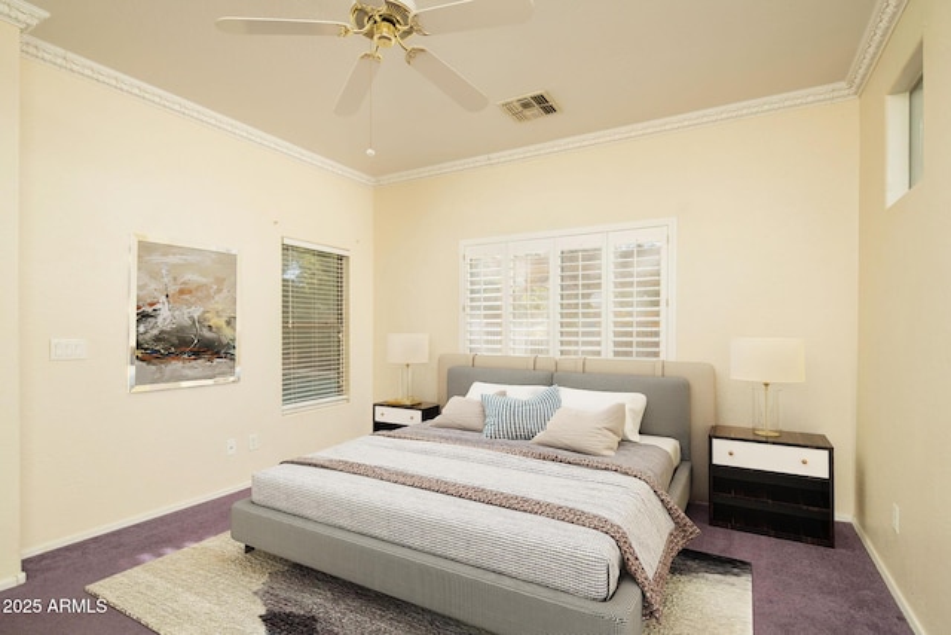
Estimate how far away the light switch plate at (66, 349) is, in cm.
301.6
